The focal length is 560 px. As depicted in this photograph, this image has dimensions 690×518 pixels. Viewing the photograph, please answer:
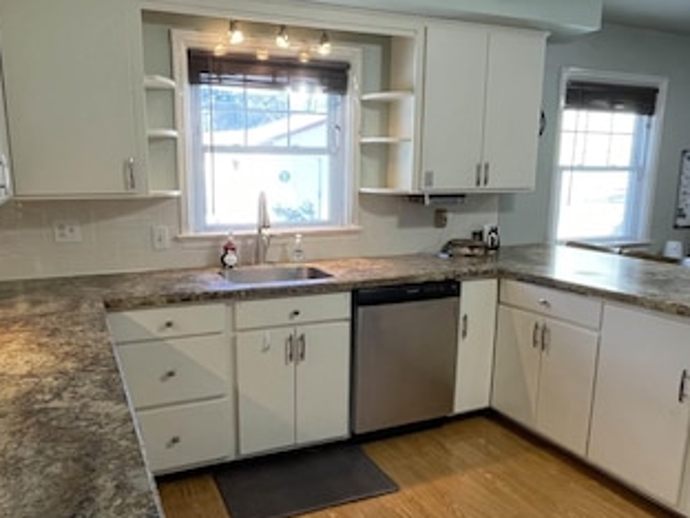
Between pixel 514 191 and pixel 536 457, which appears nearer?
pixel 536 457

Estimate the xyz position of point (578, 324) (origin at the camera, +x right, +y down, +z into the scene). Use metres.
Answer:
(1.11, 0.32, 2.74)

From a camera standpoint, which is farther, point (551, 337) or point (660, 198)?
point (660, 198)

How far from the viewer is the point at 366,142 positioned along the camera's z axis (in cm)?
333

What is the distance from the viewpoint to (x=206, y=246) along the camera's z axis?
9.92 feet

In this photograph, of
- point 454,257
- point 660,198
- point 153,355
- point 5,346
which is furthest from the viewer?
point 660,198

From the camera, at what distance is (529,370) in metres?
3.02

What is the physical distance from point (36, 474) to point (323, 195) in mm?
2556

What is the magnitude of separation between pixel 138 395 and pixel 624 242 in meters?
3.77

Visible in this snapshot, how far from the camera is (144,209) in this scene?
2.86 metres

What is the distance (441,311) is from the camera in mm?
3019

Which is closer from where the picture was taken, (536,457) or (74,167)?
(74,167)

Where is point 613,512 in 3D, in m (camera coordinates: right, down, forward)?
(1.17, 1.12, 2.46)

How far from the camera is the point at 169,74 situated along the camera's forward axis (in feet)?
9.39

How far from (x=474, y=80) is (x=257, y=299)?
1789 millimetres

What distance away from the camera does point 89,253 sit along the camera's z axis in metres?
2.77

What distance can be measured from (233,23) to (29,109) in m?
1.09

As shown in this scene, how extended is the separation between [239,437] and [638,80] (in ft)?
12.3

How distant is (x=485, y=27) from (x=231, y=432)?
8.48ft

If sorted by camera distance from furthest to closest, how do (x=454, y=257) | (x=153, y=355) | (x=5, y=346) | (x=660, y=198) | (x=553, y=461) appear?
(x=660, y=198), (x=454, y=257), (x=553, y=461), (x=153, y=355), (x=5, y=346)

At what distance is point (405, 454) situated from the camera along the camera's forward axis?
2.89 meters

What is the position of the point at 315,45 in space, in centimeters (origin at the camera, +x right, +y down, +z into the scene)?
(-17, -115, 315)

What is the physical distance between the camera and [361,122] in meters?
3.36
